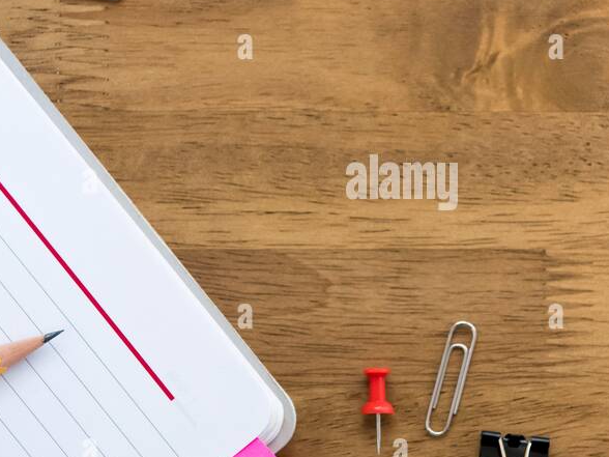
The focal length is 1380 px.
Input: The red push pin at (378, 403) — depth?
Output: approx. 36.5 centimeters
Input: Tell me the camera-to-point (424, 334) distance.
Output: approx. 37.2 centimeters
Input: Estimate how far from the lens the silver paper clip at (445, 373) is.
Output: approx. 37.2 centimeters
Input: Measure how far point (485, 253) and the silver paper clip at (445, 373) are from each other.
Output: approx. 3.4 centimeters
